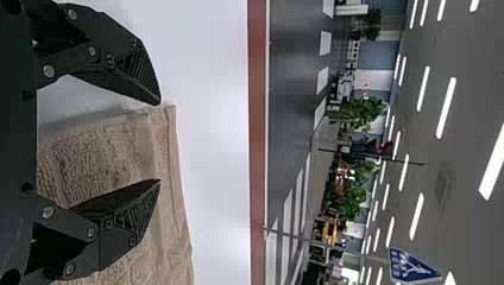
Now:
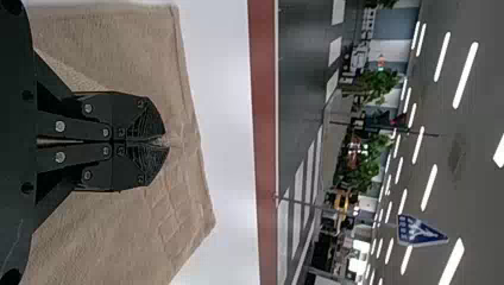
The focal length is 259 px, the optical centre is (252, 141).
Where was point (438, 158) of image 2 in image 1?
[424, 186]
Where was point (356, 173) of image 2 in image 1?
[343, 200]
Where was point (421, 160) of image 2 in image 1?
[407, 188]
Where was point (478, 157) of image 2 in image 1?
[464, 188]
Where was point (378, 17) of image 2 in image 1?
[362, 48]
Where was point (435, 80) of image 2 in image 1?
[418, 110]
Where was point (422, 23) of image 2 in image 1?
[402, 56]
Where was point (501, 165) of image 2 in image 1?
[487, 198]
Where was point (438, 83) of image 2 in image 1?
[420, 113]
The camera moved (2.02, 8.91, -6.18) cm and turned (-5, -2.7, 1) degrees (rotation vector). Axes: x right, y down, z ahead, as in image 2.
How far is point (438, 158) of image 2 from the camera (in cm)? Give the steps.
In image 1: (424, 186)
Lens distortion: small
Corrected for the turn = (424, 186) rotated by (5, 2.7, -1) degrees = (441, 161)
Disparity in x = 441 − 438 = 3 px, too small to triangulate
Estimated depth ≈ 583.4 cm
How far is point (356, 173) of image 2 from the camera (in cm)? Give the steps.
In image 1: (343, 200)
Lens distortion: small
Corrected for the turn = (343, 200) rotated by (5, 2.7, -1) degrees = (356, 176)
Disparity in y = 176 − 173 = 3 px, too small to triangulate
Estimated depth ≈ 1034.2 cm
